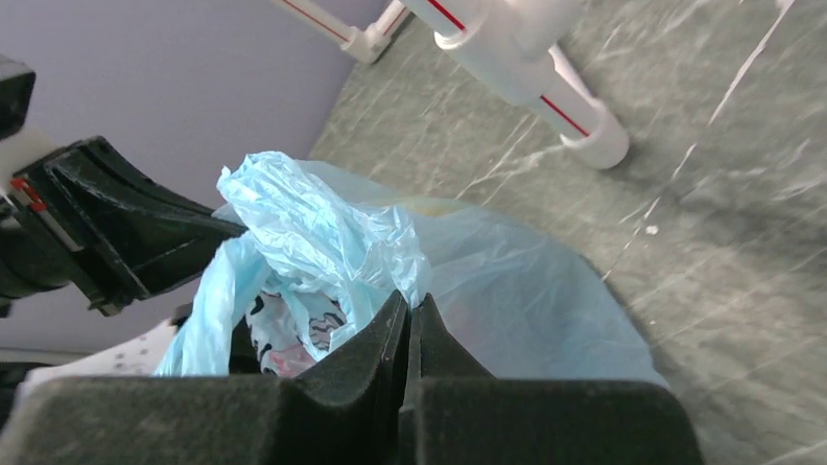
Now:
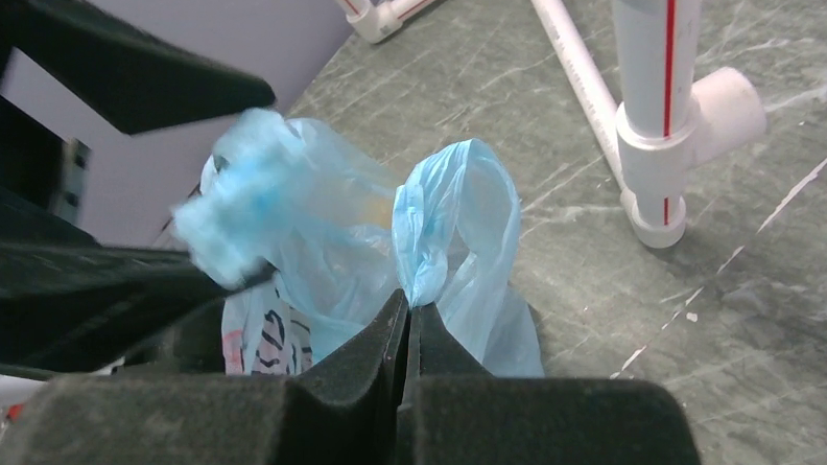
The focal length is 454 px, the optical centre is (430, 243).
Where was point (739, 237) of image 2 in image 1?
[690, 136]
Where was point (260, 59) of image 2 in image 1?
[285, 103]
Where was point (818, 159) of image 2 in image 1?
[763, 30]
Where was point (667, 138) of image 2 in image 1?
[465, 31]
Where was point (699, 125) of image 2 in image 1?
[495, 11]
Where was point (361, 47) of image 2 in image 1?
[364, 70]
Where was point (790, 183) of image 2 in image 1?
[737, 64]
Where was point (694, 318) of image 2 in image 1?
[654, 230]
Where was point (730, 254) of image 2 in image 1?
[683, 155]
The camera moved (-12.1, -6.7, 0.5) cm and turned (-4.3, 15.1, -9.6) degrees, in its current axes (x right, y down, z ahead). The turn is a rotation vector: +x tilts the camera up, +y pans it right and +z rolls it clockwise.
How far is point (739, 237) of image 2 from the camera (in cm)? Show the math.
Same point in image 1: (690, 136)
Lens distortion: small
With the camera's turn undone = (690, 136) rotated by (4.3, -15.1, 9.6) degrees = (567, 145)
Parallax in x = 567 - 739 = -172 px
Pixels from centre = 567 - 430 = 137 px
Depth = (focal length * move right - pixels from centre * move ahead) / parallax = (454 * (-12.1) - 137 * 0.5) / (-172) = (-5493.4 - 68.5) / (-172) = -5561.9 / (-172) = 32.3 cm
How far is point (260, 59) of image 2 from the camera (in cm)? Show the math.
Same point in image 1: (285, 103)
Lens distortion: small
With the camera's turn undone = (285, 103) rotated by (4.3, -15.1, 9.6) degrees = (165, 7)
Parallax in x = 165 - 260 = -95 px
Pixels from centre = 165 - 430 = -265 px
Depth = (focal length * move right - pixels from centre * move ahead) / parallax = (454 * (-12.1) - (-265) * 0.5) / (-95) = (-5493.4 - (-132.5)) / (-95) = -5360.9 / (-95) = 56.4 cm
